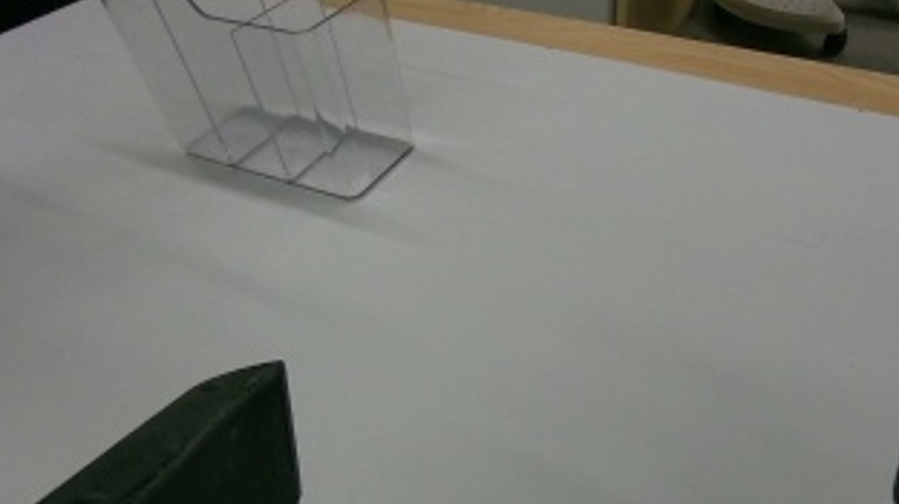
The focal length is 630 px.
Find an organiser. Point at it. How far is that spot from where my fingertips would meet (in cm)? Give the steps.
Where the fingertips would meet: at (587, 378), depth ≈ 11.2 cm
Organiser: at (269, 70), depth ≈ 27.6 cm
Ahead = object depth - fingertip depth = 27.6 - 11.2 = 16.4 cm
Right of the fingertips ≈ -12.8 cm
Down from the fingertips ≈ -12.7 cm
Distance = sqrt(ahead^2 + right^2 + down^2) = sqrt(16.4^2 + (-12.8)^2 + (-12.7)^2) = 24.4 cm
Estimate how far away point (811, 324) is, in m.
0.254
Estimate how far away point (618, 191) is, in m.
0.317
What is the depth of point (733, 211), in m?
0.303
